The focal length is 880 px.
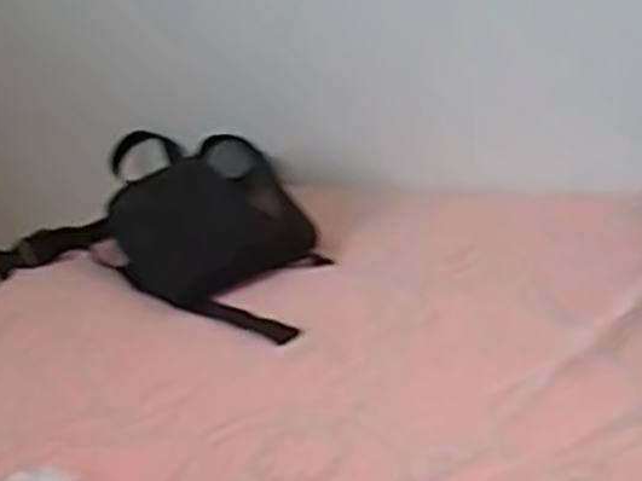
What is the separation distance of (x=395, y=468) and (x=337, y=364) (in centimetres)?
12.3

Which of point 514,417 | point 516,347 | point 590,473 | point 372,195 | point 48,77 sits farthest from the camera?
point 48,77

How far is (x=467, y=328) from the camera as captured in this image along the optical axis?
0.650m

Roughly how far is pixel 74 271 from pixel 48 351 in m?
0.139

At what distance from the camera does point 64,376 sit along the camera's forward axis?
2.042ft

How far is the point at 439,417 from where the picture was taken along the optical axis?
0.553 m

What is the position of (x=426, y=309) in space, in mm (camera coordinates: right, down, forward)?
(82, 54, 683)

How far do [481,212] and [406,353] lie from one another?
234 mm

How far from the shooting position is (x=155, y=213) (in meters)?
0.809

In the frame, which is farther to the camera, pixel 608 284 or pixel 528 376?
pixel 608 284

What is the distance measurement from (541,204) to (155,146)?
0.423 m

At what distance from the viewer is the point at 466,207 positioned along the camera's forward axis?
0.827 m

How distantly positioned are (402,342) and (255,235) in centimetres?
16.0

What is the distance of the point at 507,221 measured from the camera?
0.788 m

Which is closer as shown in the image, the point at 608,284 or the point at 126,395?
the point at 126,395

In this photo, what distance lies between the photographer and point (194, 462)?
1.714 feet

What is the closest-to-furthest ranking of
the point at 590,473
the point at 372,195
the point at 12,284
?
1. the point at 590,473
2. the point at 12,284
3. the point at 372,195

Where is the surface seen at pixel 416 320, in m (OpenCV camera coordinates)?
(0.073, 0.062, 0.671)

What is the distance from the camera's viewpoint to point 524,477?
490 mm

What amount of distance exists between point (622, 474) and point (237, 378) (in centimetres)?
25.9

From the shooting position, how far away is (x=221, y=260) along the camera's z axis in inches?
27.86

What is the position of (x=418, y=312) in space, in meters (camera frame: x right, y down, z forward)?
(0.076, 0.056, 0.683)

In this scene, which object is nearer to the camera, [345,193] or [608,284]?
[608,284]
